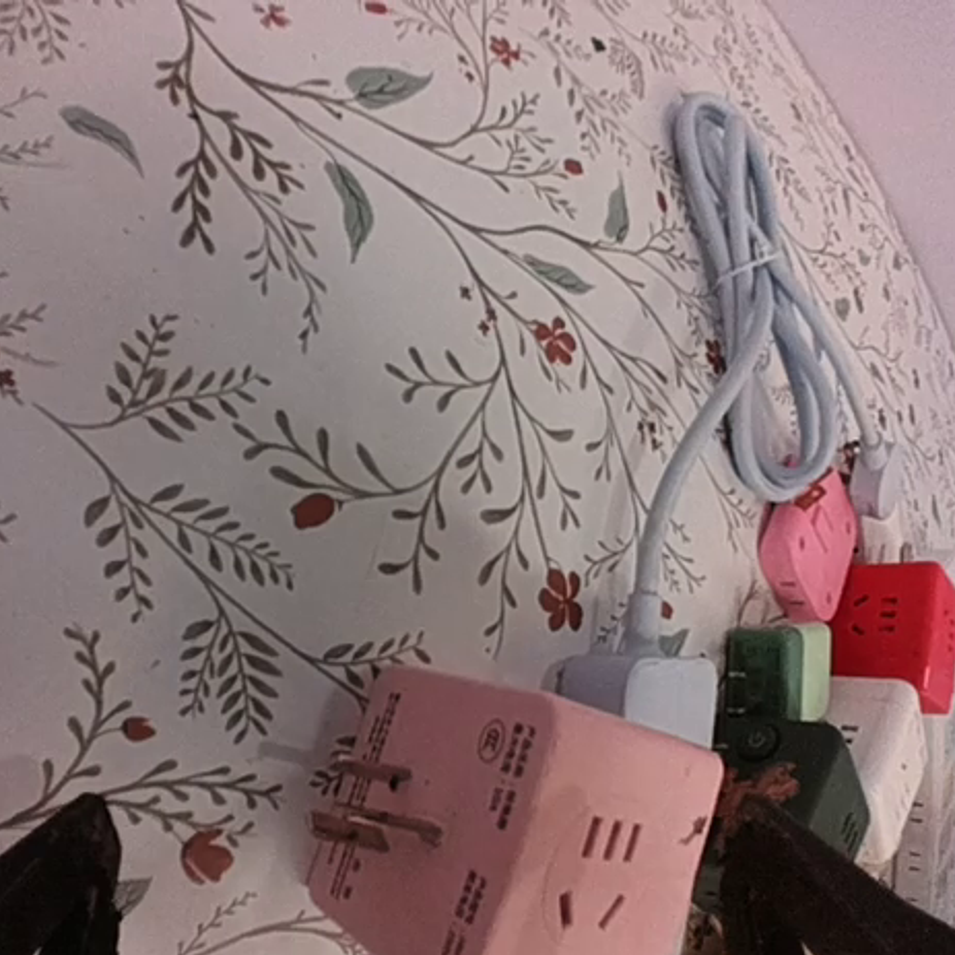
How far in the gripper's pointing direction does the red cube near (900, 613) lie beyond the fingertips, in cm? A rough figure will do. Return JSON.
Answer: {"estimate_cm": 14}
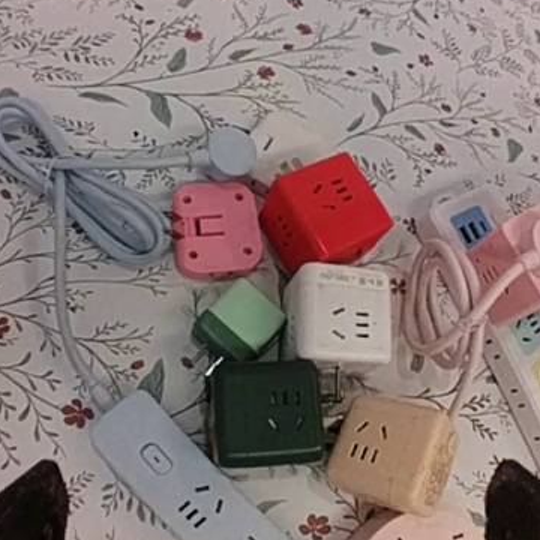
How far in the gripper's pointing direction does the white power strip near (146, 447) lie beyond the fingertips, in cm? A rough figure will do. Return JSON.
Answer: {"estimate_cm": 12}
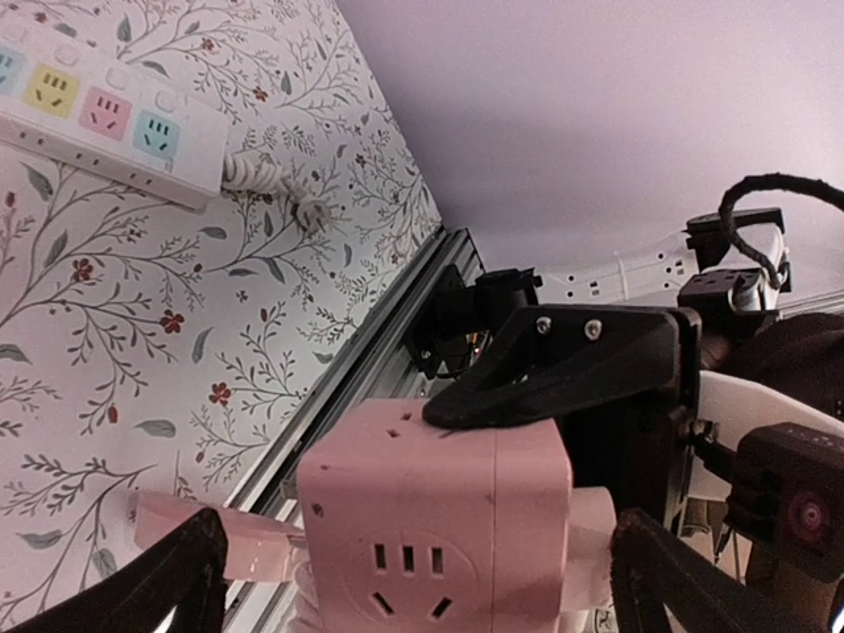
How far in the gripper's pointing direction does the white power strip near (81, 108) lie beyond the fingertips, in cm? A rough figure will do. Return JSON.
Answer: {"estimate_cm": 18}
